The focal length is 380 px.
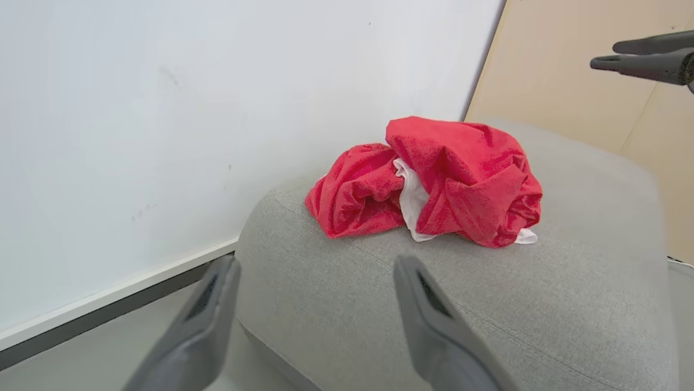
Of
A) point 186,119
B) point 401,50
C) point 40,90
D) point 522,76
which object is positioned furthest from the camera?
point 522,76

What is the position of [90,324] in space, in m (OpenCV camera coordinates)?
(-0.465, 0.233, 0.623)

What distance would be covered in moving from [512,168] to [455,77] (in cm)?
119.1

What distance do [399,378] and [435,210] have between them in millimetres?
199

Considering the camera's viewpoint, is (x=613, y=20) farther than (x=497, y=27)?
No

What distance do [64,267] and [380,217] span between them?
0.510 metres

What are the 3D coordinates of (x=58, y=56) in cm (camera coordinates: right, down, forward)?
(-36.7, -17.9, 46.3)

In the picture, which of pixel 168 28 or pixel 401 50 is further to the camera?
pixel 401 50

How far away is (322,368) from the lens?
50.0cm

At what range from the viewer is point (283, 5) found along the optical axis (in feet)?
2.415

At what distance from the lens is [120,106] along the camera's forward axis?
21.69 inches

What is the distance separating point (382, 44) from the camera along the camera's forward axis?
1046 mm

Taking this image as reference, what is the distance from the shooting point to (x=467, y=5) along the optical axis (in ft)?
4.476

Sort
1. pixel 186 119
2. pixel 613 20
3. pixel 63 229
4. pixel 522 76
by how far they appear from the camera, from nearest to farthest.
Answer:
1. pixel 63 229
2. pixel 186 119
3. pixel 613 20
4. pixel 522 76

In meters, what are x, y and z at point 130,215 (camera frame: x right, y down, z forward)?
(-0.376, 0.034, 0.627)

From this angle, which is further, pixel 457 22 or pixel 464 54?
pixel 464 54

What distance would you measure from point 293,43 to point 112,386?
2.330 feet

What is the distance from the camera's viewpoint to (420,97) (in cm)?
137.1

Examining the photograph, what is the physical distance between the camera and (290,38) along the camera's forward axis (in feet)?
2.564

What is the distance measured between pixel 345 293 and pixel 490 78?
135.7cm

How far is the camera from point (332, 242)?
48.4 centimetres

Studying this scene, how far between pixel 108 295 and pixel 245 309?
0.909 feet

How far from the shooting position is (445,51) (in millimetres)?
1374
